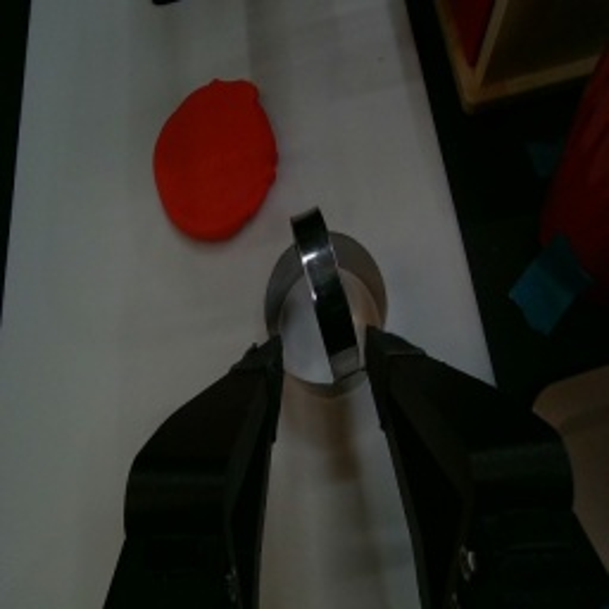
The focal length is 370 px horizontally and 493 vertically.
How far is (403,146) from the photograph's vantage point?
0.21 metres

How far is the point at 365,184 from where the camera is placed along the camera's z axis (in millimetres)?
208

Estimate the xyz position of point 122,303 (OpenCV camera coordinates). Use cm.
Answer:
(-10.1, -0.1, 20.6)

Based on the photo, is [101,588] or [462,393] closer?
[462,393]

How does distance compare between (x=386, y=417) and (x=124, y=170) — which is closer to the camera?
(x=386, y=417)

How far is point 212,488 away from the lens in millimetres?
70

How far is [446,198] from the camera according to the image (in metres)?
0.20

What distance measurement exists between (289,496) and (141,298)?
113mm

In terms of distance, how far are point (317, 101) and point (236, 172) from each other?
0.06 m

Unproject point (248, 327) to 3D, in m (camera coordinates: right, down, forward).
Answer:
(-0.029, 0.009, 0.194)

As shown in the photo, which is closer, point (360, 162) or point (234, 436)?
point (234, 436)

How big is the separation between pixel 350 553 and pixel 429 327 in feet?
0.29

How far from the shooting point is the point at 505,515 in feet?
0.23

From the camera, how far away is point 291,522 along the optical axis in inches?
6.72

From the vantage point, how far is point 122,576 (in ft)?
0.22

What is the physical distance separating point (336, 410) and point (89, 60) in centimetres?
24.3

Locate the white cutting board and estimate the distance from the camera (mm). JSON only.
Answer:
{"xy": [105, 334], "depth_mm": 203}

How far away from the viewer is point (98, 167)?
9.07 inches
